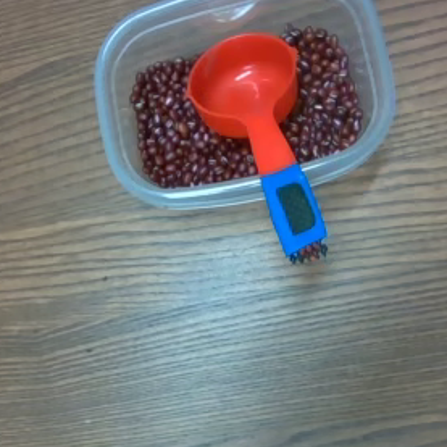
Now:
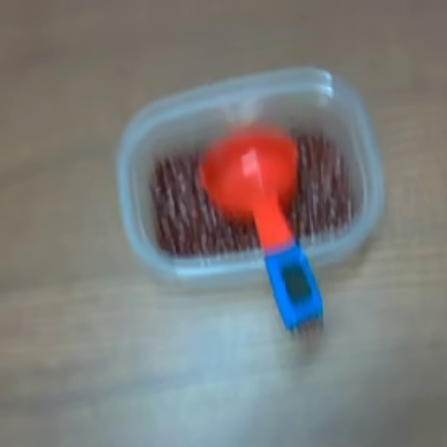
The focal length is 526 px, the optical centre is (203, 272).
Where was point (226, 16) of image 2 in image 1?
out of view
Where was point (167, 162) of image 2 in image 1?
[149, 72]
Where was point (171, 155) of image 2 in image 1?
[154, 65]
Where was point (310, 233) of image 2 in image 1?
[312, 147]
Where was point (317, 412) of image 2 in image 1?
[321, 342]
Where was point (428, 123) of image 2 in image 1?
[445, 16]
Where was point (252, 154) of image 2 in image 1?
[246, 63]
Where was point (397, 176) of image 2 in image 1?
[409, 80]
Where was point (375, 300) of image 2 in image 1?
[383, 221]
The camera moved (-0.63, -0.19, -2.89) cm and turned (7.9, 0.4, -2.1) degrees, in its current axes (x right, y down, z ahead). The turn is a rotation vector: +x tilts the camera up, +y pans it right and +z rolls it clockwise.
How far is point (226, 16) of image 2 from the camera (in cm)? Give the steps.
In image 1: out of view, so can't triangulate
Depth ≈ 43.1 cm
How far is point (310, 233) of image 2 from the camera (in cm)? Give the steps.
In image 1: (312, 147)
Lens distortion: small
Corrected for the turn = (312, 147) rotated by (-7.9, -0.4, 2.1) degrees = (309, 226)
Shift in y = 226 − 233 = -7 px, too small to triangulate
Depth ≈ 35.3 cm
